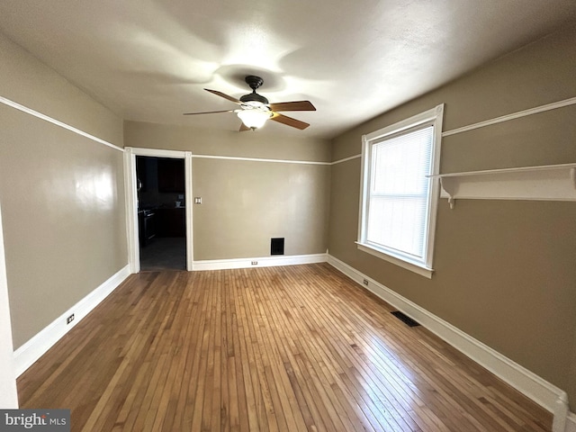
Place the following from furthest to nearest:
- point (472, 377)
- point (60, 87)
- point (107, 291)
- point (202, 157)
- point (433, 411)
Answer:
point (202, 157) → point (107, 291) → point (60, 87) → point (472, 377) → point (433, 411)

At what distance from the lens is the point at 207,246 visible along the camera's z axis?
4289 mm

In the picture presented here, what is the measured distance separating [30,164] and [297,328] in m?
2.83

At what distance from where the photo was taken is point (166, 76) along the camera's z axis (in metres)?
2.29

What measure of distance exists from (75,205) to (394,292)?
152 inches

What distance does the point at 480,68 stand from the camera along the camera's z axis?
80.0 inches

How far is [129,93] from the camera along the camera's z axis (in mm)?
2729

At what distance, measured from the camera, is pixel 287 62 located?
2.04 meters

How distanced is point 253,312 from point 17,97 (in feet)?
9.43

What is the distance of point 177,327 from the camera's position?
2.48m

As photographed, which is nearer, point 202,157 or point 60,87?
point 60,87

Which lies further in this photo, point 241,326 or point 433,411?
point 241,326

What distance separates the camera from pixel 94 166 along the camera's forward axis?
2.88 metres

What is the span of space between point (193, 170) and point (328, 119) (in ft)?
7.97

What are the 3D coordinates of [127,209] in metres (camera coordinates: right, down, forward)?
(-2.60, -0.11, 3.79)

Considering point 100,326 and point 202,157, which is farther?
point 202,157

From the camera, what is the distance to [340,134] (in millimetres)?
4430

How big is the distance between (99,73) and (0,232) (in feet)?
7.30

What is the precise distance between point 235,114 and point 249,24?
1849 millimetres

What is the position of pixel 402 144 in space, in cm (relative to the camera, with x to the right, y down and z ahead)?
(148, -92, 302)

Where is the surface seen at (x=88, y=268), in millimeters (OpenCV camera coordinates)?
(-2355, 622, 2766)

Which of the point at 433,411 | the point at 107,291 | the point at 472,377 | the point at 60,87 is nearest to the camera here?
the point at 433,411

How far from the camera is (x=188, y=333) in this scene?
2369 mm
